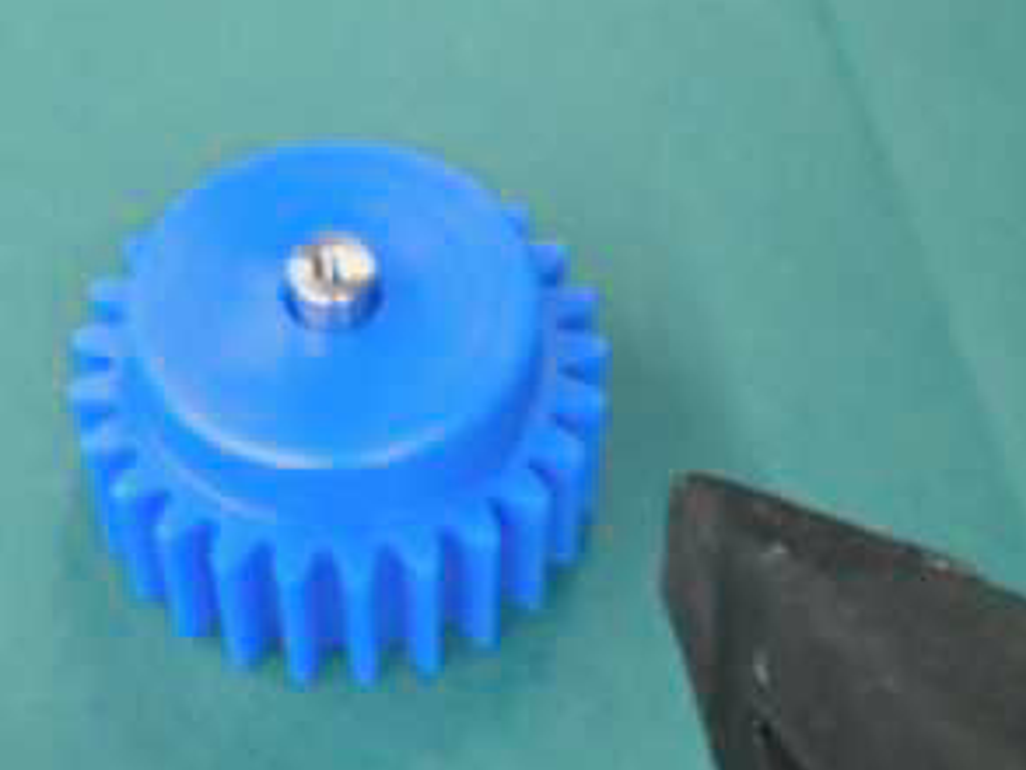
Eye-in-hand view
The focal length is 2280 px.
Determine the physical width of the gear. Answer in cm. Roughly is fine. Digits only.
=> 8
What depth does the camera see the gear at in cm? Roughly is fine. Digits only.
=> 31
